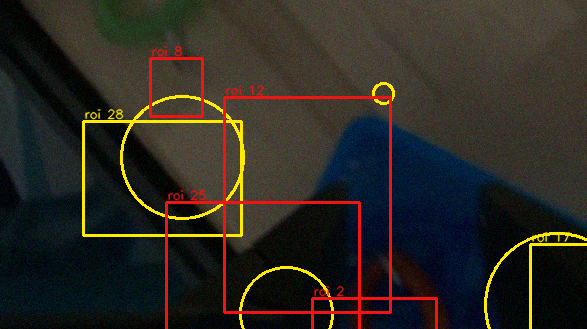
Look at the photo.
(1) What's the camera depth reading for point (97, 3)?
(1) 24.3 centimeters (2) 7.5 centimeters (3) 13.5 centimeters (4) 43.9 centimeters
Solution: 1
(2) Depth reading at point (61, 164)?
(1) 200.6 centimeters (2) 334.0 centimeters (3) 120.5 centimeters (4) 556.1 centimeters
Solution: 3
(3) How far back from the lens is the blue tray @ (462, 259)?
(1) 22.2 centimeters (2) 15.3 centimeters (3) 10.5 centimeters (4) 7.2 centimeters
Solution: 1
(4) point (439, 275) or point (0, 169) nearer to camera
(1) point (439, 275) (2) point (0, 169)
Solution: 1
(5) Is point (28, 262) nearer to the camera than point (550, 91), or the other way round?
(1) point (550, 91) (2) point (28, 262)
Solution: 1
